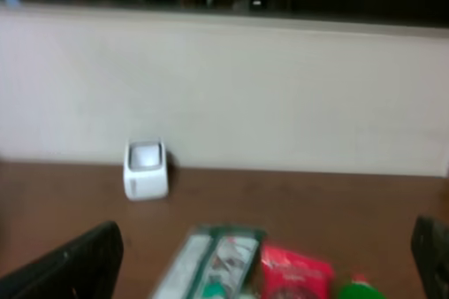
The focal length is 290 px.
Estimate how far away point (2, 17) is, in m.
0.60
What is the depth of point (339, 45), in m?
0.64
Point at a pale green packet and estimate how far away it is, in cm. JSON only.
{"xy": [207, 273], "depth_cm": 42.3}
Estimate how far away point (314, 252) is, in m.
0.52
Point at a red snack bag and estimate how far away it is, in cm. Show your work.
Position in the image: (297, 275)
Opposite edges: (263, 272), (332, 272)
Size in the image = 332 - 263 = 69 px
Actual size ≈ 10.6 cm
Distance = focal length * actual size / size in the image = 290 * 10.6 / 69 = 44.6 cm
